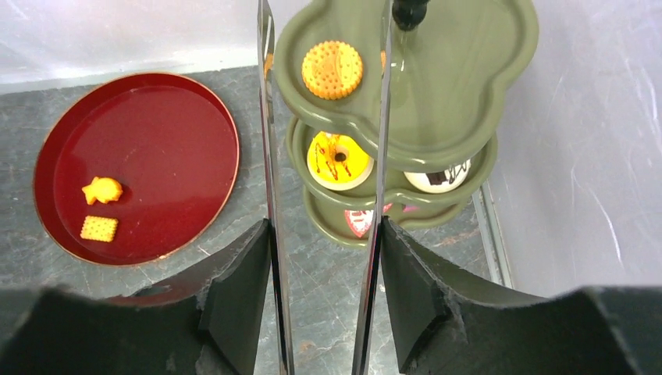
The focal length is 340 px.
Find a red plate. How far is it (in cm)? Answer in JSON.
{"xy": [145, 134], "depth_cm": 52.4}
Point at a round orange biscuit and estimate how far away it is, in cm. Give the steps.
Pixel: (332, 69)
Opposite edges: (302, 70), (362, 70)
Apparent span = 362 − 302 = 60 px
Physical span ≈ 4.6 cm
Distance from the camera = focal length × physical span ÷ apparent span = 340 × 4.6 ÷ 60 = 26.1 cm
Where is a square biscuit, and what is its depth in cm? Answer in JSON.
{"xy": [100, 226], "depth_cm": 47.5}
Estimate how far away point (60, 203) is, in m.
0.49
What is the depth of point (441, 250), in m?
0.47
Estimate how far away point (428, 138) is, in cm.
24.5
